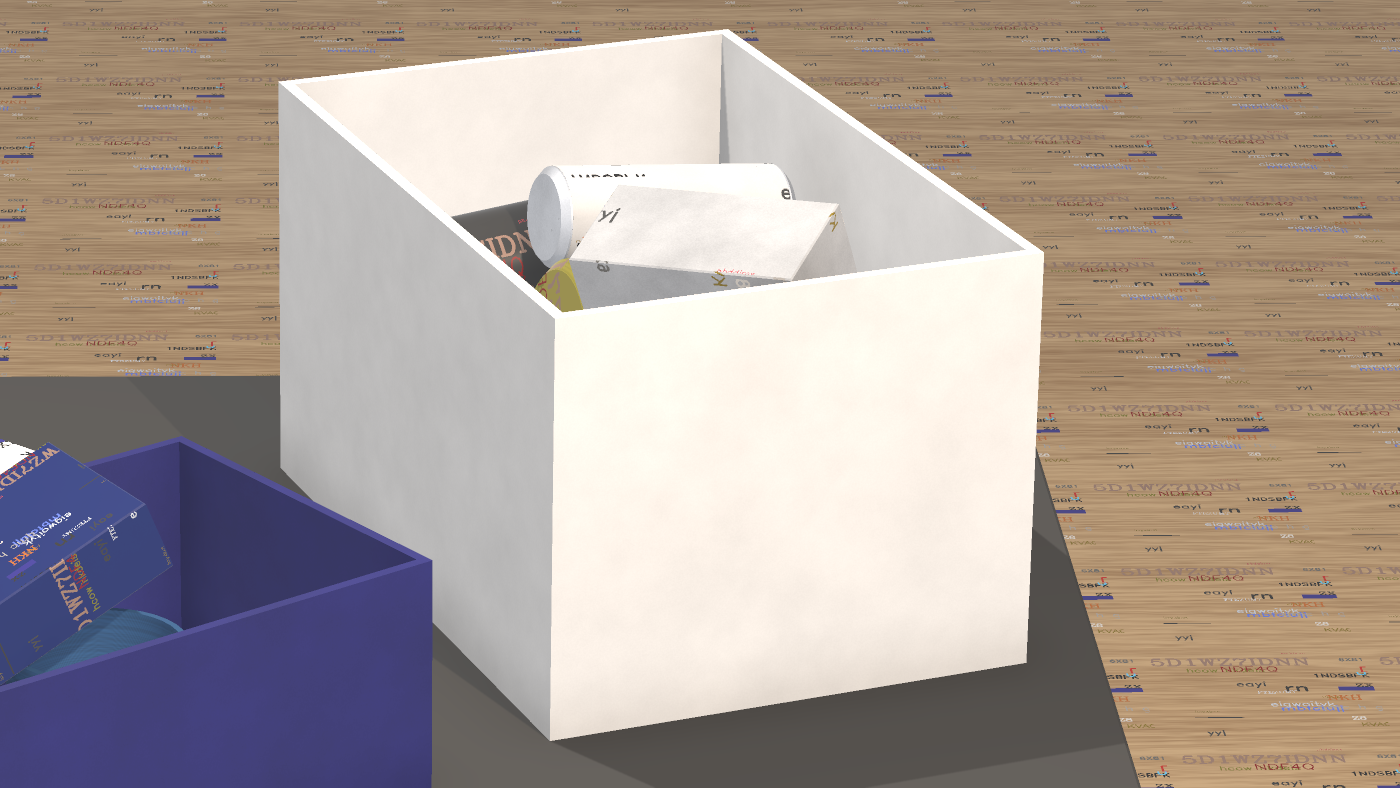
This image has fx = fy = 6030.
Tell me the distance from the viewpoint to the spot at (358,169).
A: 1.8 metres
B: 3.1 metres
C: 1.1 metres
B
Tell me the distance from the viewpoint to the spot at (243,121).
A: 10.5 metres
B: 19.2 metres
C: 5.7 metres
C
Tell me the distance from the viewpoint to the spot at (216,661).
A: 1.8 metres
B: 2.8 metres
C: 0.7 metres
D: 1.1 metres
B
